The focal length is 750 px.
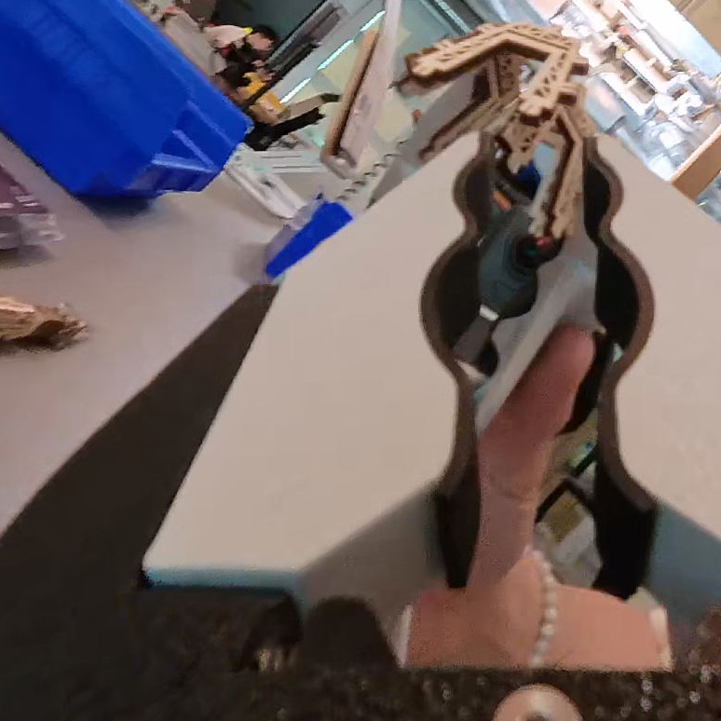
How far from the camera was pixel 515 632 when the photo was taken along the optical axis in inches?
11.01

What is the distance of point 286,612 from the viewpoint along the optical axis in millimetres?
71

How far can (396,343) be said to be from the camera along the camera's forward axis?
0.293 ft

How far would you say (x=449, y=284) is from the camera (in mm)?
99

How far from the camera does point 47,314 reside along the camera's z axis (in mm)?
340
